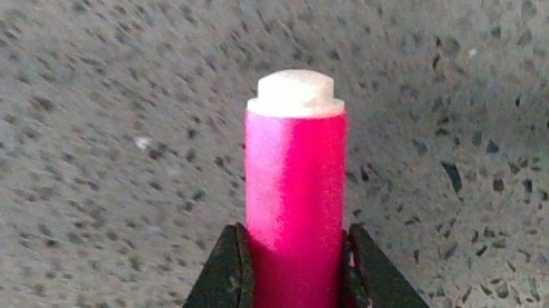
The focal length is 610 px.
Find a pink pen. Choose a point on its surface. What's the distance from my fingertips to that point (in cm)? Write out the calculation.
Where the fingertips would meet: at (272, 246), depth: about 10.0 cm
Pink pen: at (294, 123), depth: about 8.6 cm
Forward = object depth - fingertip depth = 8.6 - 10.0 = -1.4 cm
Right of the fingertips: about 0.2 cm
Down from the fingertips: about -2.0 cm
Total distance = sqrt(forward^2 + right^2 + down^2) = sqrt((-1.4)^2 + 0.2^2 + (-2.0)^2) = 2.4 cm
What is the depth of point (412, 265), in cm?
12.2
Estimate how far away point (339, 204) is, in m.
0.089
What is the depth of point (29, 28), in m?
0.137
